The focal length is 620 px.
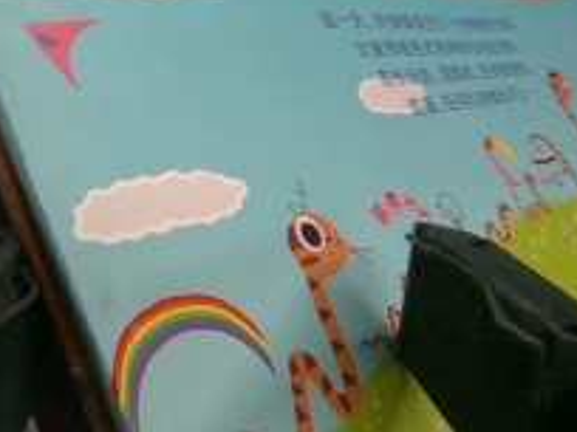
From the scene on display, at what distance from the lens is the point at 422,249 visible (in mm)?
98

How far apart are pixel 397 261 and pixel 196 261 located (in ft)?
0.147

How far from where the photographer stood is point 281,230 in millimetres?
98

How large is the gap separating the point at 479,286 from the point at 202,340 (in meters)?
0.040

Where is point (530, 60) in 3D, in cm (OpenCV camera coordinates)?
(7.4, -4.9, 21.2)

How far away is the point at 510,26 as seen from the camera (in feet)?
0.704

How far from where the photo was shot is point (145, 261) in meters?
0.082

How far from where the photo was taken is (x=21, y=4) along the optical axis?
0.085 meters

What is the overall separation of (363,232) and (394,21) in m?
0.083

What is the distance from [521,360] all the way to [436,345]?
0.057ft

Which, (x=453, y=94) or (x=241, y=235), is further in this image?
(x=453, y=94)

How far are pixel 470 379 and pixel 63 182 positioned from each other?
0.199 feet

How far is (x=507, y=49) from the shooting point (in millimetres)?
206

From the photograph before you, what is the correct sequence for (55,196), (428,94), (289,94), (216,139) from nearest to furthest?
(55,196) → (216,139) → (289,94) → (428,94)

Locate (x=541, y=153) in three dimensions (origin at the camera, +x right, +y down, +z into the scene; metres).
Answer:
(0.070, -0.017, 0.191)

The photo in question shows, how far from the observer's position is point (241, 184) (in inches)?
3.81

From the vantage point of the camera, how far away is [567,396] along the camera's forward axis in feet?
0.249

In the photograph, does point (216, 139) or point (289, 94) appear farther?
point (289, 94)

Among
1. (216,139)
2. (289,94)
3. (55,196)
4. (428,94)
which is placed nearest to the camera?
(55,196)

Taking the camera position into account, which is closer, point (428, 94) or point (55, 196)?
point (55, 196)

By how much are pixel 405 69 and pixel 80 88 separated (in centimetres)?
10.2

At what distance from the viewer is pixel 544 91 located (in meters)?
0.209

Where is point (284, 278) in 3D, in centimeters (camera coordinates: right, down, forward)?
(-0.1, 0.9, 9.4)
